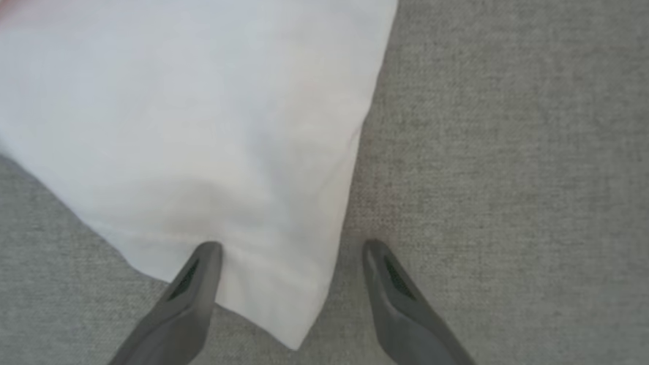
Find the distance between the white sleeve at column 186, row 98 and the camera.
A. 3.6in
B. 0.8in
C. 1.7in
A. 3.6in
So is point column 41, row 144 further from the camera than 2.8in, would you say?
A. No
B. Yes
B. Yes
Checking: how far is point column 129, row 318 from my camera right now?
A. 1.2in
B. 2.1in
C. 3.7in
D. 0.7in
C. 3.7in
depth from camera for point column 186, row 18
A. 12.8in
B. 3.6in
C. 1.9in
D. 6.8in
B. 3.6in
Can you measure the white sleeve at column 186, row 98 to point column 186, row 18?
0.8in
Taking 9in as the threshold, is point column 147, row 297 beyond it from the camera?
A. Yes
B. No
B. No
